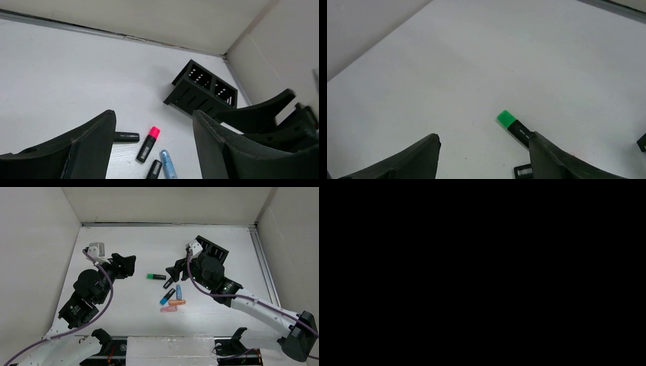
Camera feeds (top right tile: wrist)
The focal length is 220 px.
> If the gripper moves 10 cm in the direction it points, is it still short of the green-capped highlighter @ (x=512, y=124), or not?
yes
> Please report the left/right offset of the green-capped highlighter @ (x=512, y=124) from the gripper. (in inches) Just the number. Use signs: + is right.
1.7
